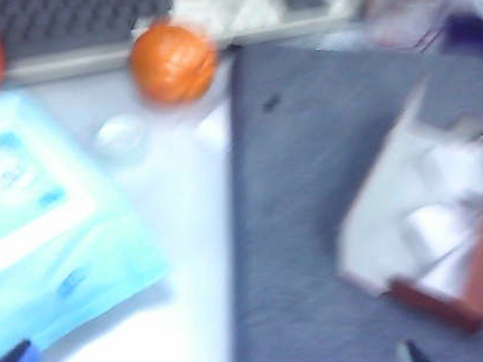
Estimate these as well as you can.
How much lateral travel brings the tool tip in line with the case located at (444, 217)?
=> 13.6 cm to the right
Would a 40 cm advance of the TCP along its approach vector fall short of the case located at (444, 217)? Answer yes or no.
=> no
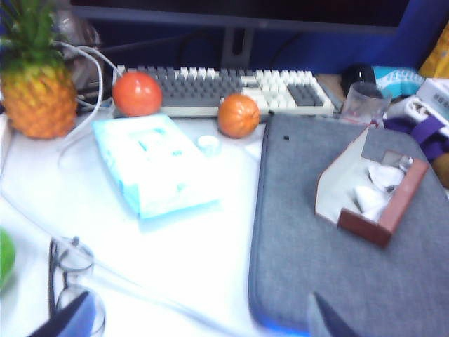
How much lateral travel brings the tool tip in line with the case located at (372, 193)?
=> 19.5 cm to the right
Would a 50 cm advance of the TCP along its approach vector fall short of the case located at (372, 193)? Answer yes or no.
=> no
